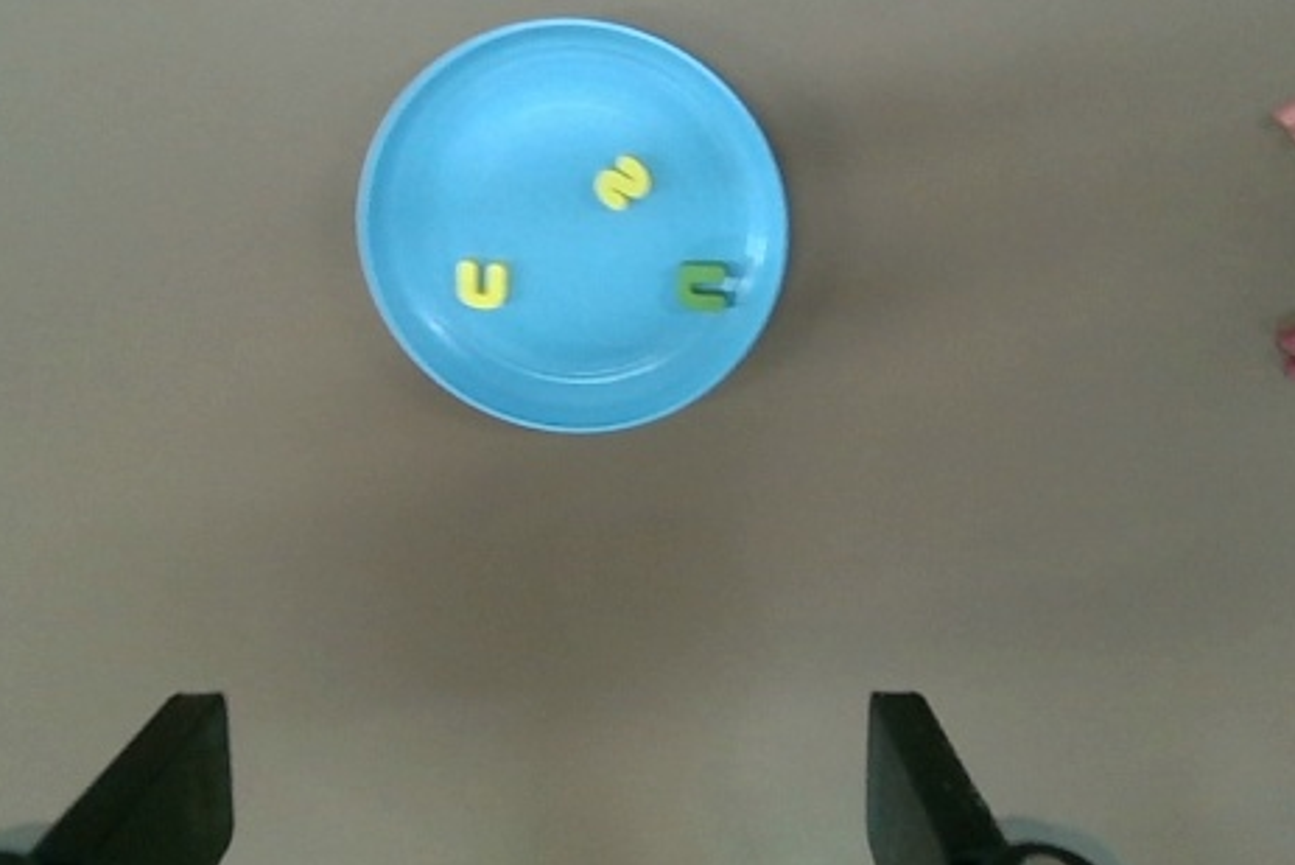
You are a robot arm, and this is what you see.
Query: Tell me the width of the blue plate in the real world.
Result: 0.198 metres.
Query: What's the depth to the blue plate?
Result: 0.510 metres.
